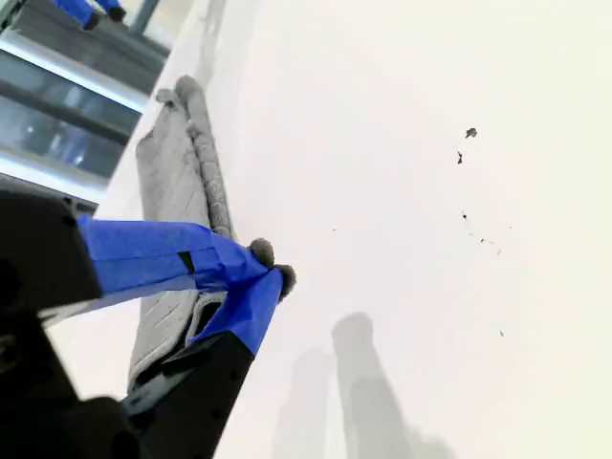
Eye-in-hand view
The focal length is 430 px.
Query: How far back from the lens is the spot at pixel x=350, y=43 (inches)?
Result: 8.6 inches
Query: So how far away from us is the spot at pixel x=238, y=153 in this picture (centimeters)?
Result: 28.8 centimeters
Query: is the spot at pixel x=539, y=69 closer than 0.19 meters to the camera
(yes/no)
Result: yes
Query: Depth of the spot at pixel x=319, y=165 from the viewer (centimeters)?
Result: 20.4 centimeters
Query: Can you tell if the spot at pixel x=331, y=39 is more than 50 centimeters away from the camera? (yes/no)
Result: no
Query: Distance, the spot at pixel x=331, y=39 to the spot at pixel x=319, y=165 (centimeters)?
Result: 8.1 centimeters
